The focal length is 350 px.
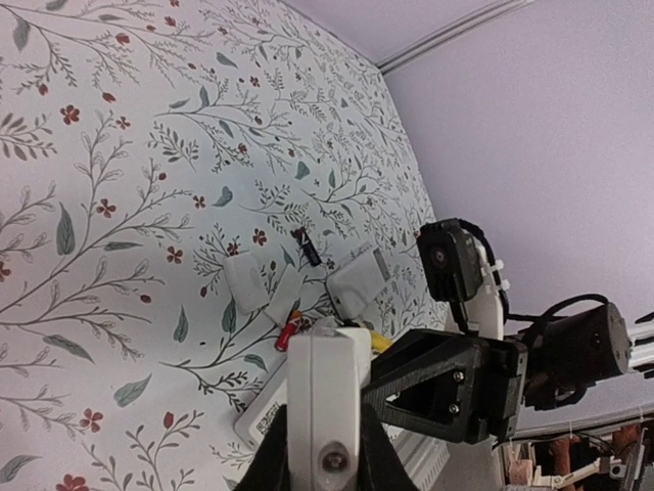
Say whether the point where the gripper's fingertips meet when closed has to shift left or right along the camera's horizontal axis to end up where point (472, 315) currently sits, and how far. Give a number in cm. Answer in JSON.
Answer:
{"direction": "right", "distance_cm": 10.1}

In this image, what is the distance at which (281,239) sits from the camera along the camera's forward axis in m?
0.344

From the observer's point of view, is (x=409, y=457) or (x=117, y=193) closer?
(x=117, y=193)

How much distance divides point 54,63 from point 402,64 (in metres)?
0.838

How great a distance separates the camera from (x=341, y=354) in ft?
0.232

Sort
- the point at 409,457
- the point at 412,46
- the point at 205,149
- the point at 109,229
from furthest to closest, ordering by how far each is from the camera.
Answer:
the point at 412,46 → the point at 409,457 → the point at 205,149 → the point at 109,229

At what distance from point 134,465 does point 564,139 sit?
2.862ft

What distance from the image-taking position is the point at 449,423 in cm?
18.5

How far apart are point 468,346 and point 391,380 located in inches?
2.10

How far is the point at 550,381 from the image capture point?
0.216 m

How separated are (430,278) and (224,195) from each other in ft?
0.619

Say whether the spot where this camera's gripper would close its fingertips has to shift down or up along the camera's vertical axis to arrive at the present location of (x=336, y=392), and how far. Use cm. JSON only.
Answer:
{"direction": "up", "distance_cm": 2.1}

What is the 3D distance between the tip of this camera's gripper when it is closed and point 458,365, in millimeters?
127

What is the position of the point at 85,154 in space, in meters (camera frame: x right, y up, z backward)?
(-0.170, 0.061, -0.204)

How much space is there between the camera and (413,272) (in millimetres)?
573

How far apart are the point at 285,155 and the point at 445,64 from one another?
0.626 meters

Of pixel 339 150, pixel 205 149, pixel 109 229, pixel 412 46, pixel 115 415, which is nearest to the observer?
pixel 115 415

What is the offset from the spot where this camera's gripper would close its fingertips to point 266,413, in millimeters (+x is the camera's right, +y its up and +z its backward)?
(-44, -78, -145)

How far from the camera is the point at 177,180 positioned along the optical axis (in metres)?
0.264

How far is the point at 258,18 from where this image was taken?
0.436 m

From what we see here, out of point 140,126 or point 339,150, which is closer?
point 140,126

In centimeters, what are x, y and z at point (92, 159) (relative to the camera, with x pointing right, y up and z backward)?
(-16.6, 5.9, -20.8)

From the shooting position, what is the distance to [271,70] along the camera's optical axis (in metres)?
0.421

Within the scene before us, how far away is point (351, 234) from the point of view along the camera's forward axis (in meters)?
0.451

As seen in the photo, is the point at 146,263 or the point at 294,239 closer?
the point at 146,263

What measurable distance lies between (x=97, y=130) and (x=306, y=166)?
0.250m

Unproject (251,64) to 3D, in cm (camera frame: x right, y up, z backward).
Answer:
(-9.0, 21.9, -39.0)
